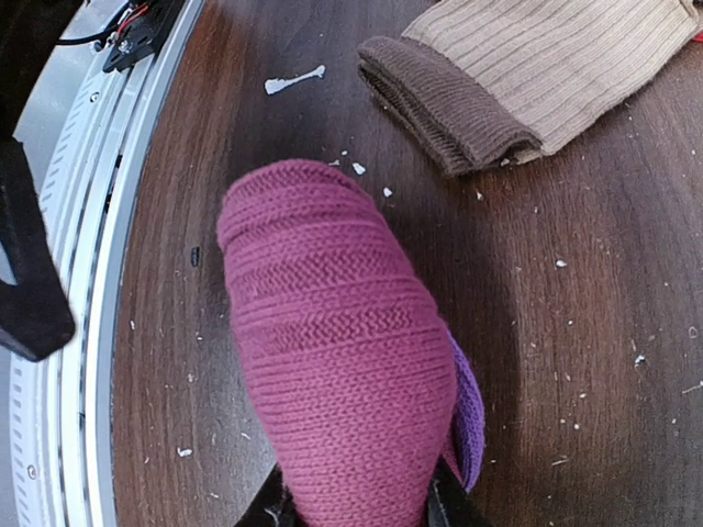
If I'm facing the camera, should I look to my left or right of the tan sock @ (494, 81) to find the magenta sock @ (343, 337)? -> right
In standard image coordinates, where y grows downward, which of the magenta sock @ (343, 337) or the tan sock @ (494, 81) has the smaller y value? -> the tan sock
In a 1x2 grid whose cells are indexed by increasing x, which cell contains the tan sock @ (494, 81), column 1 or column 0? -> column 1
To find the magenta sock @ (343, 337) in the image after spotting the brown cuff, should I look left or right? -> left
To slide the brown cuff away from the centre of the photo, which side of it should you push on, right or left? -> left
